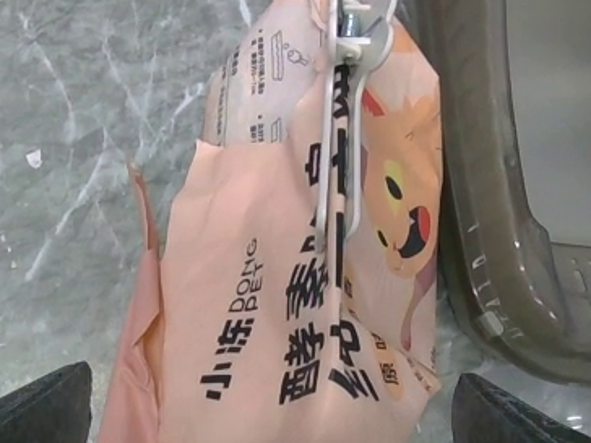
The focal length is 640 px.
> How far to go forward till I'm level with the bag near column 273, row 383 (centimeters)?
Approximately 2.6 centimeters
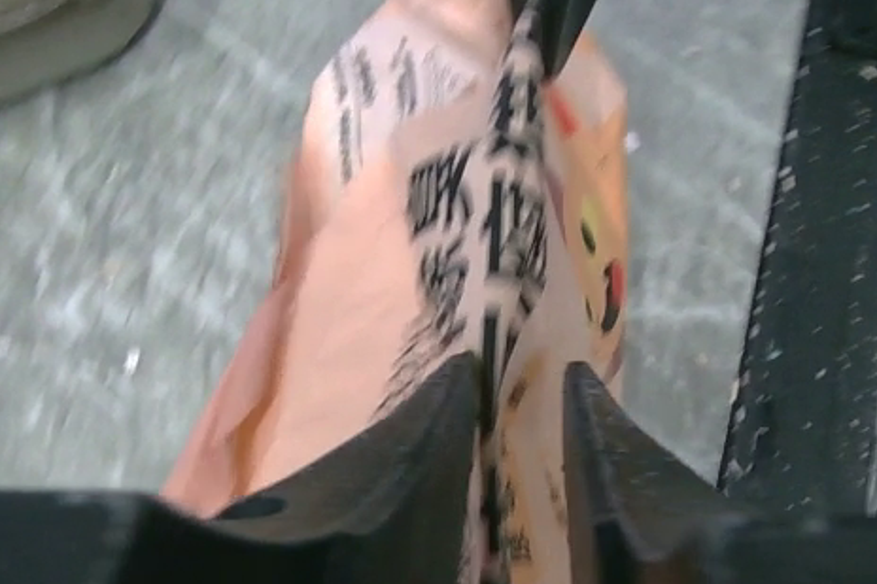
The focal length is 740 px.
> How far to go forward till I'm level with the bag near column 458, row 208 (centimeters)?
Approximately 4.1 centimeters
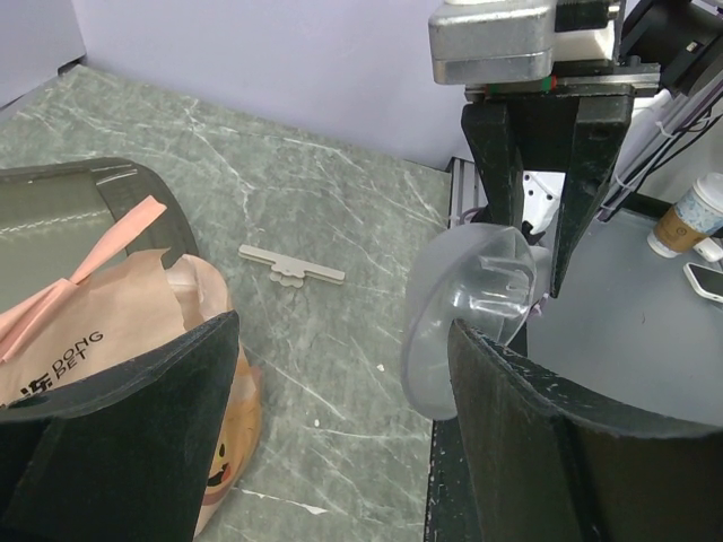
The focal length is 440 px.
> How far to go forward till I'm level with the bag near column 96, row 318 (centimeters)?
Approximately 6.1 centimeters
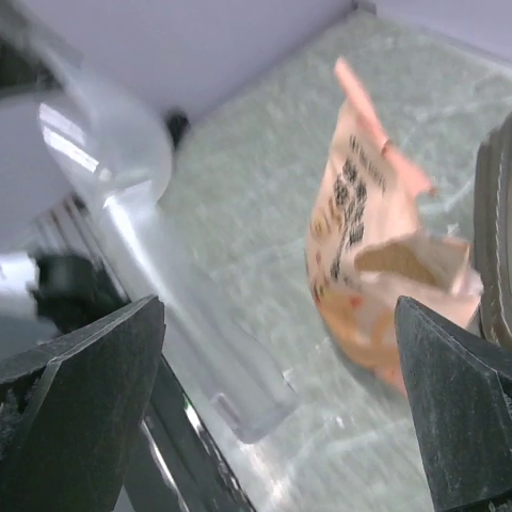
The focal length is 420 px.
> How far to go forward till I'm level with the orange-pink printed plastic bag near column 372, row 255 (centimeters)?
Approximately 13.7 centimeters
